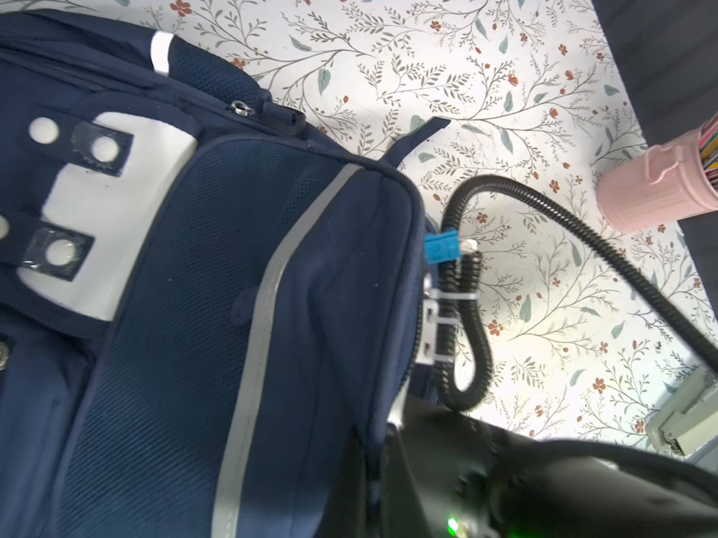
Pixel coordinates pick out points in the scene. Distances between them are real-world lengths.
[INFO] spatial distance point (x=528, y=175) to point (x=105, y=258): 17.5 inches
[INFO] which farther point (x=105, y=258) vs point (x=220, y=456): point (x=105, y=258)
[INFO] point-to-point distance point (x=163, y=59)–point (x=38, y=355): 8.2 inches
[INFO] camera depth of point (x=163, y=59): 9.4 inches
